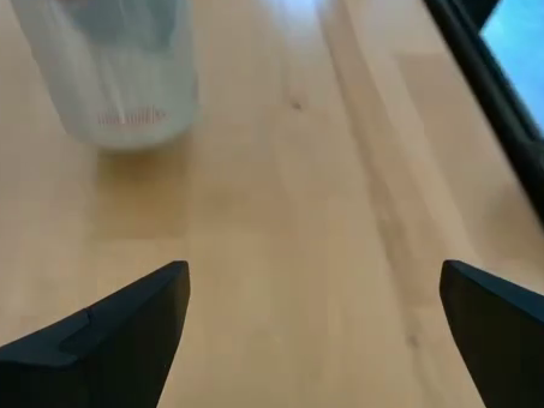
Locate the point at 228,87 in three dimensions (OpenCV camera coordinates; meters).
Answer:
(-0.027, -0.073, 0.243)

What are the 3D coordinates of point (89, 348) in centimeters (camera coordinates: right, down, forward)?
(-2.9, 2.3, 6.1)

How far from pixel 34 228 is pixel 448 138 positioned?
0.233m

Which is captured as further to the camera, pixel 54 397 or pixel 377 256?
pixel 377 256

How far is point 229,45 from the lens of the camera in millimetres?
265

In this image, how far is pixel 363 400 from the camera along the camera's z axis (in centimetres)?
15.6

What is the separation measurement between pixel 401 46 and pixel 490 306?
9.75 inches

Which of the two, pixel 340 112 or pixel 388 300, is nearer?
pixel 388 300

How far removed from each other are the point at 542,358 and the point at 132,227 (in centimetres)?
16.6

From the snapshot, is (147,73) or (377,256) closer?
(147,73)

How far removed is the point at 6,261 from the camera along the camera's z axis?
0.565ft

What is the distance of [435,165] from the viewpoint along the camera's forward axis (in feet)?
0.738

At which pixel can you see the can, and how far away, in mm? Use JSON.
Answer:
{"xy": [114, 67], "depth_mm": 153}

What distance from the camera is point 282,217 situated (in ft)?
0.646

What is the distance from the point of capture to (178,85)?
0.575ft

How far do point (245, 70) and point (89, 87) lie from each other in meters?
0.117

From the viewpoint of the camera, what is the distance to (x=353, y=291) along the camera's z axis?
180 mm

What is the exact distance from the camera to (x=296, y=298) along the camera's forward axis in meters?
0.176
